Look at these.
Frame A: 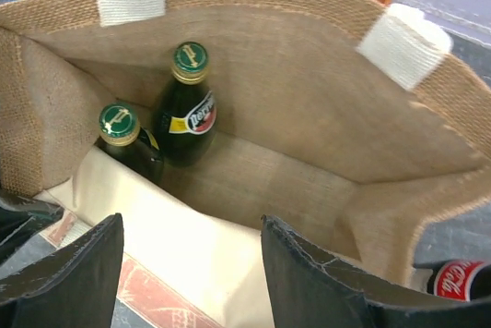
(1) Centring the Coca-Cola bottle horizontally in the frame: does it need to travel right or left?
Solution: left
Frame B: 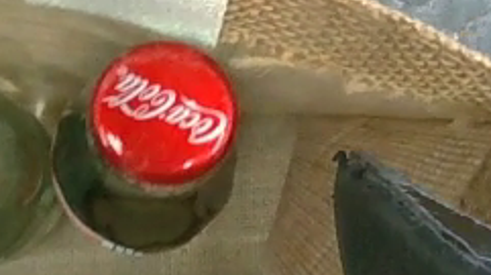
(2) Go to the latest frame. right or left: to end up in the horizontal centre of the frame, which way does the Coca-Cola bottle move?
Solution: right
